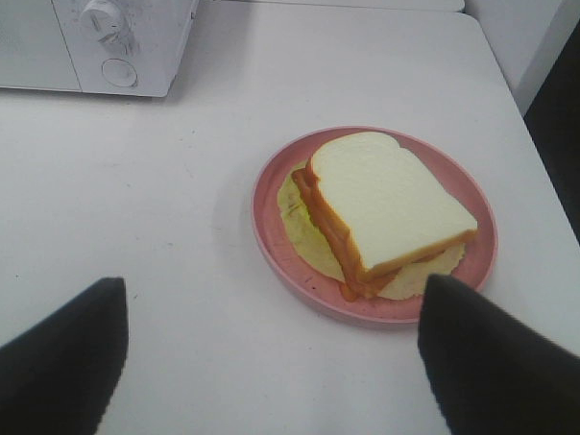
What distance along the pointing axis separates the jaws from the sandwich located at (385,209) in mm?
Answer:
Approximately 244 mm.
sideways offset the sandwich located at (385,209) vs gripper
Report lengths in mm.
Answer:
Looks like 93 mm to the right.
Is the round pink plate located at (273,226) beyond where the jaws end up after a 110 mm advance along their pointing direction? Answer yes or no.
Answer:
yes
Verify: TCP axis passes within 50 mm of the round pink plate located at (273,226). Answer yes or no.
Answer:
no
